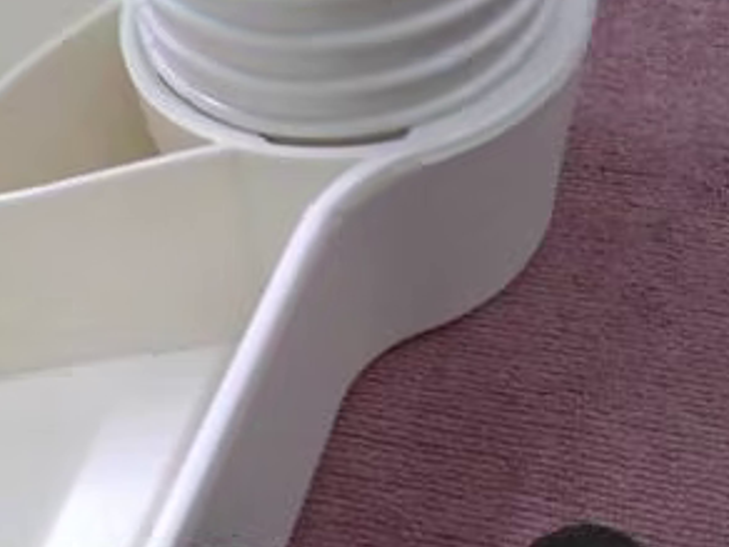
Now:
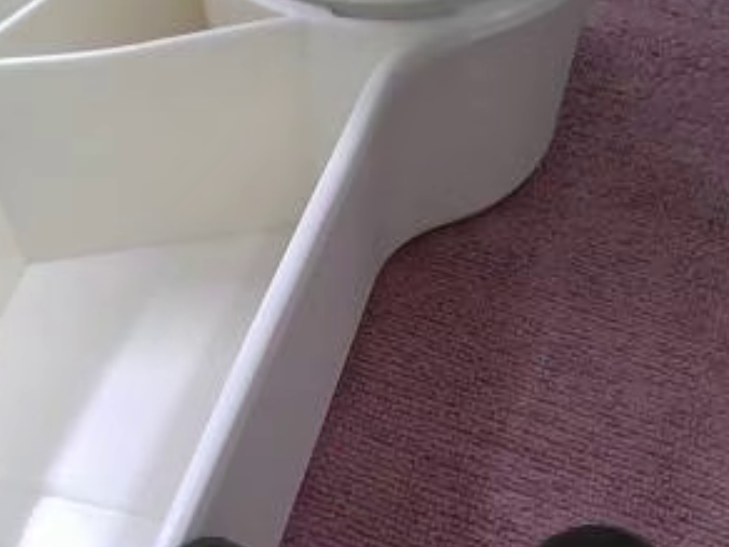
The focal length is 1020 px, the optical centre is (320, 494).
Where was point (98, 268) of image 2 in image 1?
[43, 362]
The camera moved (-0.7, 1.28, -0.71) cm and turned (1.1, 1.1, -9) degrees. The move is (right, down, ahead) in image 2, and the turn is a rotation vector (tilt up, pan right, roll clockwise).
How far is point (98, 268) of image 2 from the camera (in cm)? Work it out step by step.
In image 1: (43, 362)
Lens distortion: small
Without the rotation = (43, 362) rotated by (-1.1, -1.1, 9) degrees = (45, 338)
Shift in y = 338 − 268 = 70 px
Pixels from centre = 338 − 494 = -156 px
Depth = (focal length × move down − pixels from centre × move ahead) ÷ shift = (1020 × 1.28 − (-156) × (-0.71)) ÷ 70 = (1305.6 − 110.76) ÷ 70 = 1194.84 ÷ 70 = 17.1 cm
